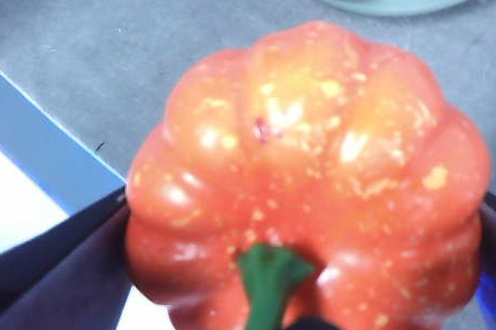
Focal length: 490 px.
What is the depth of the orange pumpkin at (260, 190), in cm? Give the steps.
Actual size ~ 7.3 cm
Endpoints: (127, 190), (485, 190)
Apparent size = 485 - 127 = 358 px
Depth = focal length * actual size / apparent size = 490 * 7.3 / 358 = 10.0 cm
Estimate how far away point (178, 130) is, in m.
0.10
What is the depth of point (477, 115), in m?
0.38
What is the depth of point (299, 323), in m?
0.07
